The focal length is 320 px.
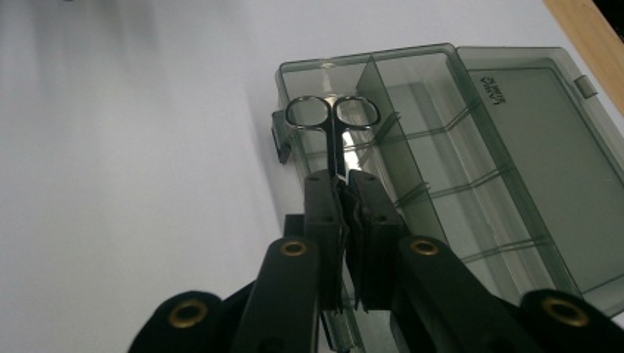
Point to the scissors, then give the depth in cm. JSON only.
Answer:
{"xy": [334, 121], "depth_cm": 13.9}

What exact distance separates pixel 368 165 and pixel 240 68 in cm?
12.1

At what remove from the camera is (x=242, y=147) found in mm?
219

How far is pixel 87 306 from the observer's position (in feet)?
0.567

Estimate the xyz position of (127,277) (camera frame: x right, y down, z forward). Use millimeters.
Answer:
(-105, 57, 181)

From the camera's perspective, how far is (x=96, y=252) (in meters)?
0.183

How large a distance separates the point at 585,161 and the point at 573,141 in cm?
1.7

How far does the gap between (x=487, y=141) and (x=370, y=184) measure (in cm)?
16.1

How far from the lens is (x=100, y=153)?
0.203 metres

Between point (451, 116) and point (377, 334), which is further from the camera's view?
point (451, 116)

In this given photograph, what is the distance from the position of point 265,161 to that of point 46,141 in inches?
5.44

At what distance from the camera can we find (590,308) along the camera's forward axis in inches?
2.21

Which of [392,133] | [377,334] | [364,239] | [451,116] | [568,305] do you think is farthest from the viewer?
[451,116]

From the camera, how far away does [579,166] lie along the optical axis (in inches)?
9.78

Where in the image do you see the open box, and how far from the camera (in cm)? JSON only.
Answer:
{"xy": [517, 147], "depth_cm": 24.3}

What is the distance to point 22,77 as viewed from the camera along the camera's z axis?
213mm

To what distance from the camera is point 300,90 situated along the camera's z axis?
221 millimetres

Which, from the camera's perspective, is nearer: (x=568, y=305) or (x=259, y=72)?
(x=568, y=305)

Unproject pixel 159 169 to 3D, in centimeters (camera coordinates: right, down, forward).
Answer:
(-9.7, -0.5, 20.5)
